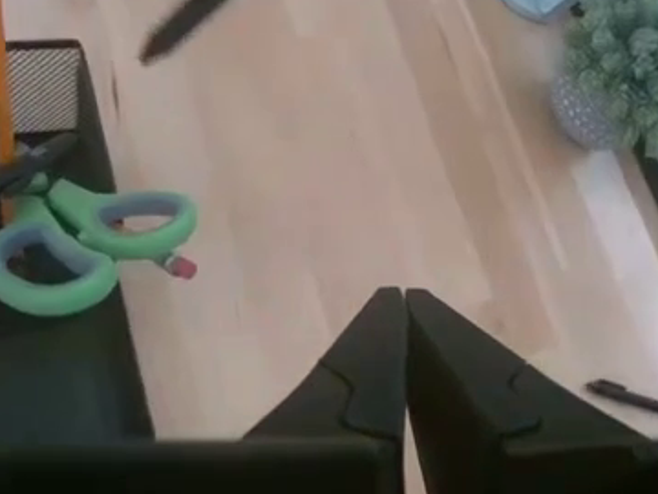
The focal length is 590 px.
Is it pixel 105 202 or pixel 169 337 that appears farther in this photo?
pixel 169 337

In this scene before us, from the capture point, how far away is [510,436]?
0.058 m

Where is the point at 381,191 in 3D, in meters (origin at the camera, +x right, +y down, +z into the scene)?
(0.040, -0.043, 0.447)

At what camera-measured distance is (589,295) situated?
19.64 inches

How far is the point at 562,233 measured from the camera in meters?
0.507

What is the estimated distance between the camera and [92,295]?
20.0 centimetres

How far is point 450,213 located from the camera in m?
0.466

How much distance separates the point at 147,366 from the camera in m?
0.349

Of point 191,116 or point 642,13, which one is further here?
point 642,13

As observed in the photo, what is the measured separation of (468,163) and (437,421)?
42.9 centimetres

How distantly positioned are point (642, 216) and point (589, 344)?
15.8 cm

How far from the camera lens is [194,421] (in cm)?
34.9

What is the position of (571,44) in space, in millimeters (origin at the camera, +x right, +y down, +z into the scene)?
(205, -171, 481)

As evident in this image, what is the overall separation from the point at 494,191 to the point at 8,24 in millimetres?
374

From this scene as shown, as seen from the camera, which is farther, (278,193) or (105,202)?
(278,193)

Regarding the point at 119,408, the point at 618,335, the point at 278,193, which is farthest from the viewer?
the point at 618,335

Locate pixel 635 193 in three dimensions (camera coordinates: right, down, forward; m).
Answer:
(0.301, -0.053, 0.563)

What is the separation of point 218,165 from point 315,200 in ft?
0.235

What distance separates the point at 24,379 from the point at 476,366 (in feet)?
1.013

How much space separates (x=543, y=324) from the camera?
0.470 m

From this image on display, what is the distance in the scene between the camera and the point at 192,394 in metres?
0.354

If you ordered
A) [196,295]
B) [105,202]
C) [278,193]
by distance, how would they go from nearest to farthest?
[105,202], [196,295], [278,193]

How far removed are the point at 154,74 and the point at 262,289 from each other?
0.540 feet
